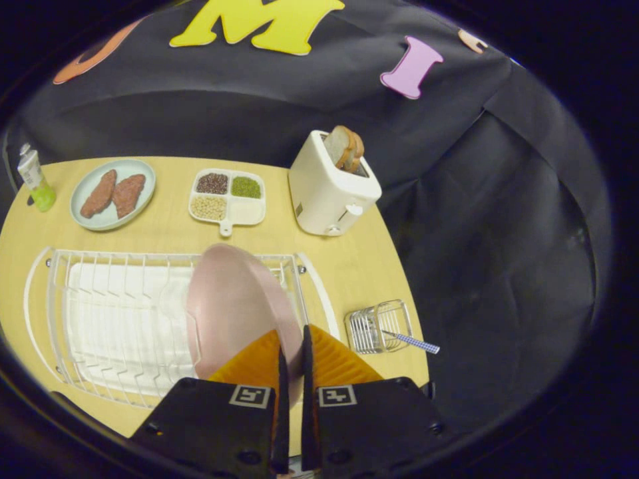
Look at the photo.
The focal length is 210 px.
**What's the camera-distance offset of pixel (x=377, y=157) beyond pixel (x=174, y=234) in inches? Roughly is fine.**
I'd say 15 in.

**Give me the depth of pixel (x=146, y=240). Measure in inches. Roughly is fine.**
12 in, roughly.

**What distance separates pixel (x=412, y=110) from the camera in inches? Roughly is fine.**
21 in from the camera.

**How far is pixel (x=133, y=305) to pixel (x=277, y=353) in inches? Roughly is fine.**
Best guess: 12 in.

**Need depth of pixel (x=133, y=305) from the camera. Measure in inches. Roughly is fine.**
I'd say 9 in.

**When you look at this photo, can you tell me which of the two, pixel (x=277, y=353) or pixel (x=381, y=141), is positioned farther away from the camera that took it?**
Pixel (x=381, y=141) sits farther back.

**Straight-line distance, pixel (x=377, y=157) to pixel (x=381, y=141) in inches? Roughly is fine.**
Looks like 3 in.

